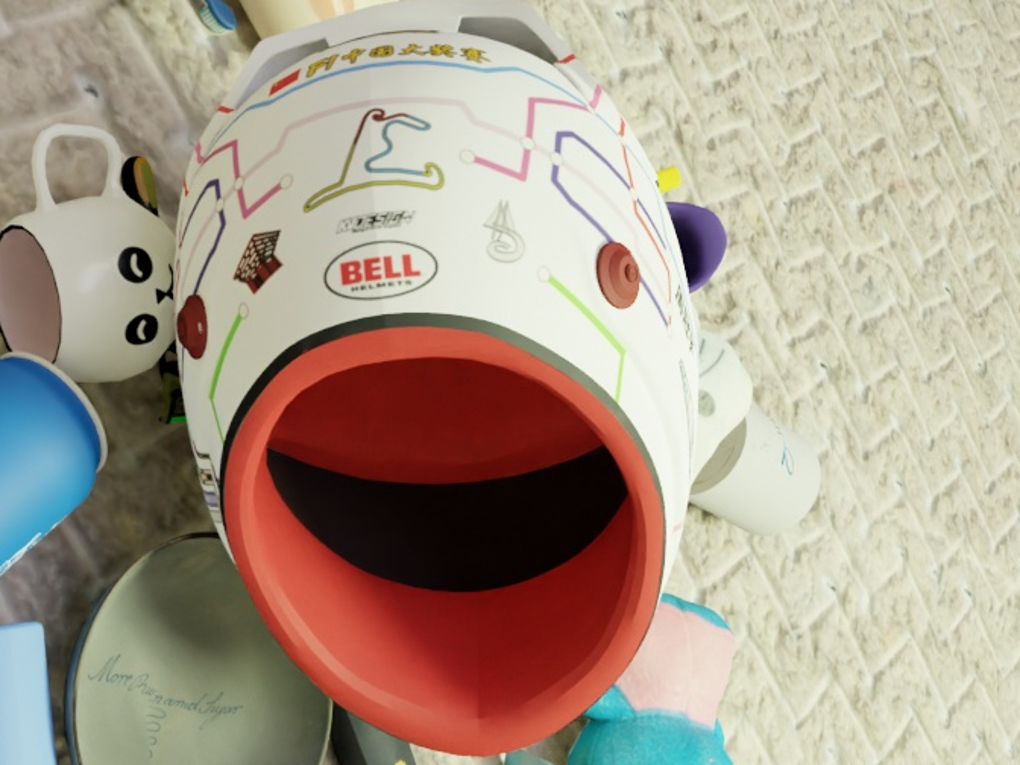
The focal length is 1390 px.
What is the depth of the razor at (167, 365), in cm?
73.1
